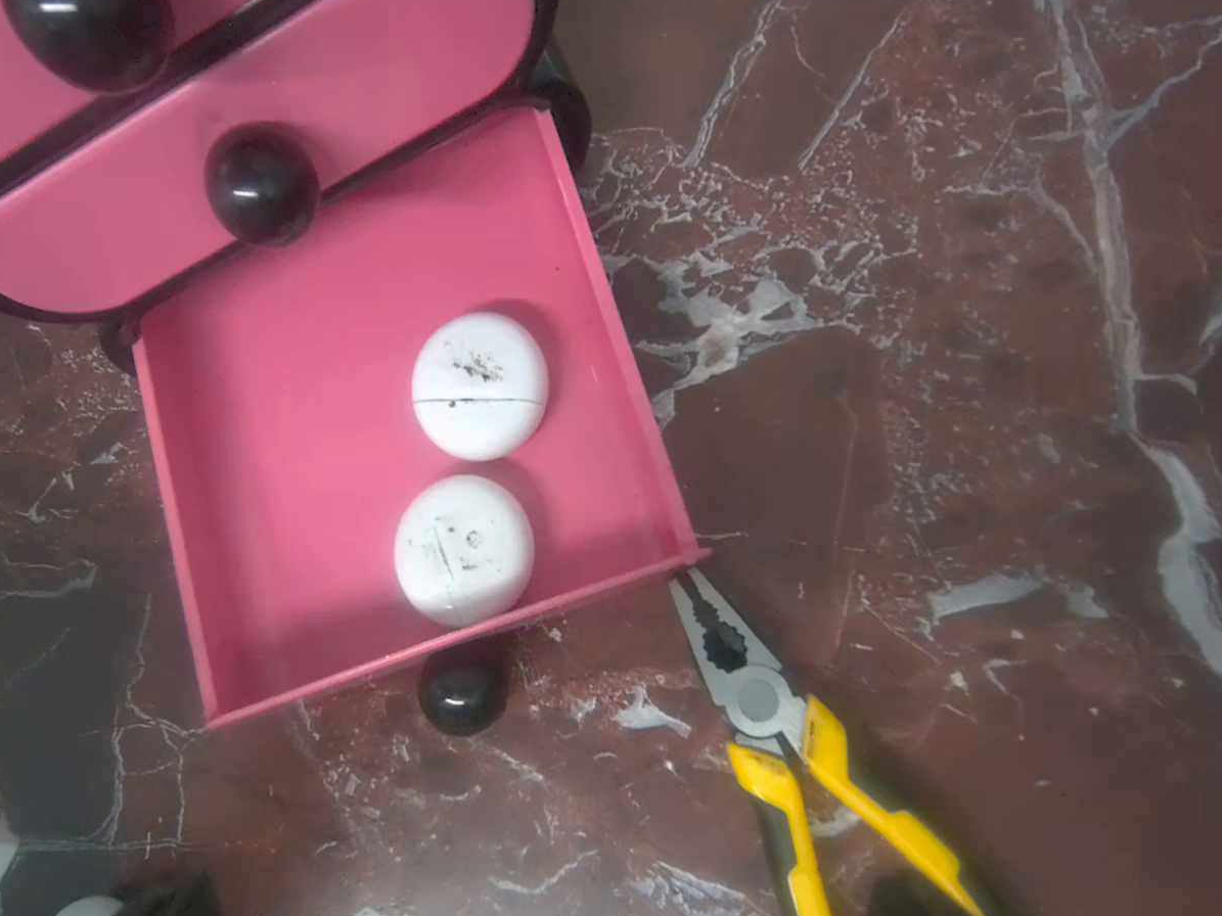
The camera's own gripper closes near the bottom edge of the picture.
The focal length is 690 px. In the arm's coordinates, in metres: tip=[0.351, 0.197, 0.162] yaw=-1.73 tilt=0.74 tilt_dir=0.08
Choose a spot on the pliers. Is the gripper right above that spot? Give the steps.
Pliers: at (787, 731)
Going straight down, the gripper lands at: (630, 780)
Gap right in the image: about 0.050 m
Gap up in the image: about 0.016 m
Image right, in the arm's axes = (cos(yaw), sin(yaw)) = (cos(-1.73), sin(-1.73)) = (-0.159, -0.987)
Image up, in the arm's axes = (-sin(yaw), cos(yaw)) = (0.987, -0.159)
Move = gap right * image right + gap up * image up = 0.050 * (-0.159, -0.987) + 0.016 * (0.987, -0.159) = (0.008, -0.052) m
Target = tip + move = (0.351, 0.197) + (0.008, -0.052) = (0.359, 0.145) m
Length of the move = sqrt(0.008^2 + (-0.052)^2) = 0.053 m
Lined up (within 0.02 m)? 0.053 >= 0.02, so no
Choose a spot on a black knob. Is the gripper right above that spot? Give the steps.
Black knob: at (262, 181)
Going straight down, the gripper lands at: (630, 780)
Gap right in the image: about -0.086 m
Gap up in the image: about 0.152 m
Image right, in the arm's axes = (cos(yaw), sin(yaw)) = (cos(-1.73), sin(-1.73)) = (-0.159, -0.987)
Image up, in the arm's axes = (-sin(yaw), cos(yaw)) = (0.987, -0.159)
Move = gap right * image right + gap up * image up = -0.086 * (-0.159, -0.987) + 0.152 * (0.987, -0.159) = (0.164, 0.061) m
Target = tip + move = (0.351, 0.197) + (0.164, 0.061) = (0.515, 0.258) m
Length of the move = sqrt(0.164^2 + 0.061^2) = 0.175 m
Lined up (within 0.02 m)? 0.175 >= 0.02, so no
